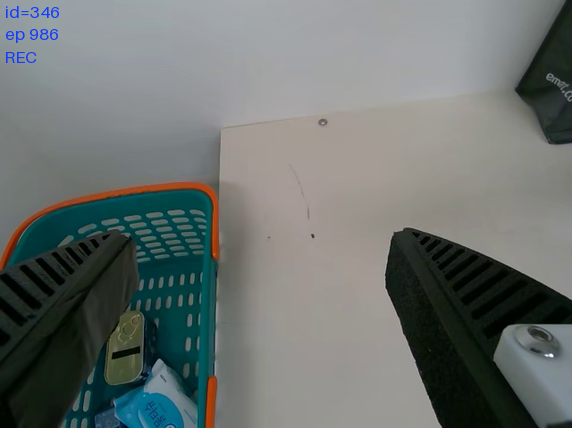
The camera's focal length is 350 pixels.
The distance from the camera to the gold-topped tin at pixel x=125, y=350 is 49.7cm.
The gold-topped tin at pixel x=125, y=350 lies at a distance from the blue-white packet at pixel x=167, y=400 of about 10.5cm.
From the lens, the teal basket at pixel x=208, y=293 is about 37.1cm away.
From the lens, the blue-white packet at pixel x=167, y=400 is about 44.0cm away.
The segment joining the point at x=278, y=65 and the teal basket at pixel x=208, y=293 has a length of 33.1cm.
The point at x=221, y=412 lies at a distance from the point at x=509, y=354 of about 37.2cm.
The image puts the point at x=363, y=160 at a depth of 51.7cm.
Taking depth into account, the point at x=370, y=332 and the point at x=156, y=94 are 44.6cm apart.
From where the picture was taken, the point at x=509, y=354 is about 6.4cm away.
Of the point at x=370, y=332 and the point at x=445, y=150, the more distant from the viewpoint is the point at x=445, y=150.
